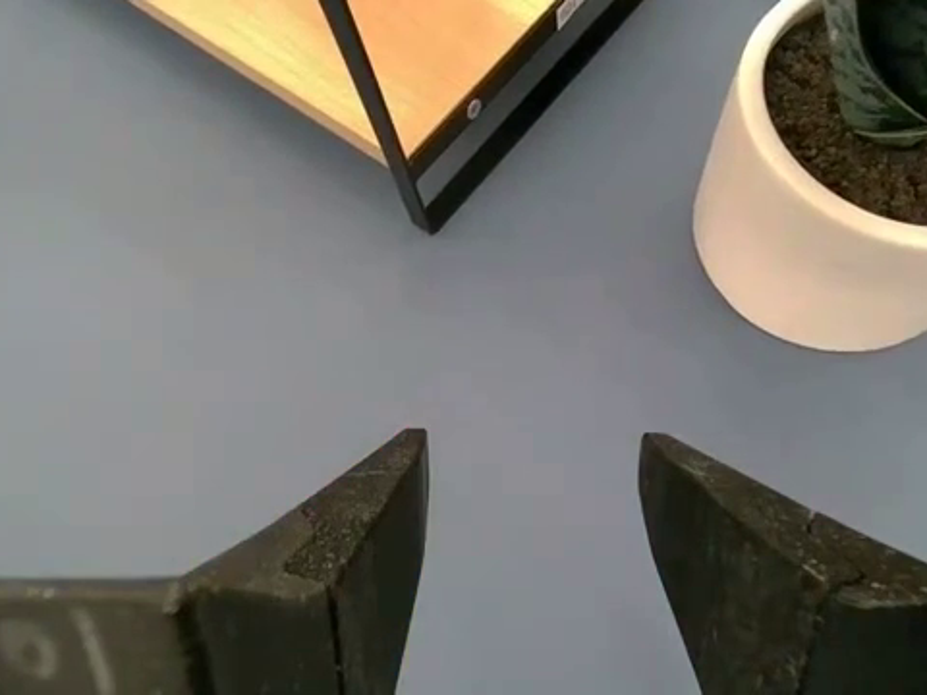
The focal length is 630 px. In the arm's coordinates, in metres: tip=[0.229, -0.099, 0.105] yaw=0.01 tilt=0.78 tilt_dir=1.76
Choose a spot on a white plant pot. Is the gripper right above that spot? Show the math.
White plant pot: pixel (846, 278)
Going straight down, the gripper lands at: (567, 537)
Offset right in the image ≈ 0.084 m
Offset up in the image ≈ 0.063 m
Image right, in the arm's axes = (cos(yaw), sin(yaw)) = (cos(0.01), sin(0.01)) = (1.000, 0.010)
Image up, in the arm's axes = (-sin(yaw), cos(yaw)) = (-0.010, 1.000)
Move = offset right × image right + offset up × image up = 0.084 × (1.000, 0.010) + 0.063 × (-0.010, 1.000) = (0.083, 0.064) m
New position = tip + move = (0.229, -0.099) + (0.083, 0.064) = (0.312, -0.035) m
Distance to move = √(0.083² + 0.064²) = 0.105 m
Lined up (within 0.02 m)? 0.105 ≥ 0.02, so no
